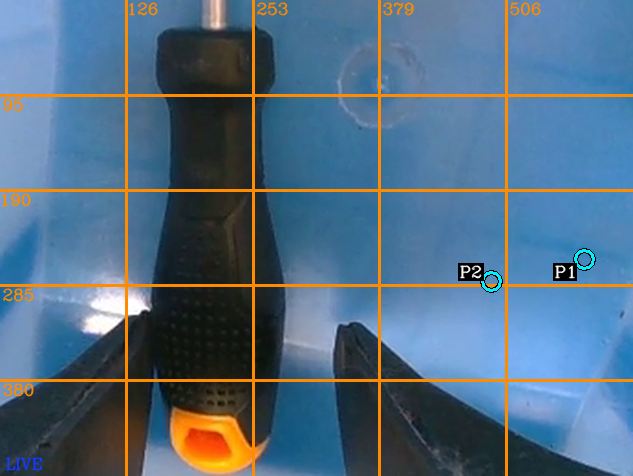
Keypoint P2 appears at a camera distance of 16 centimetres.
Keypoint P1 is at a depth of 16 centimetres.
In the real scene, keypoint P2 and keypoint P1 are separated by 2 centimetres, point to point.
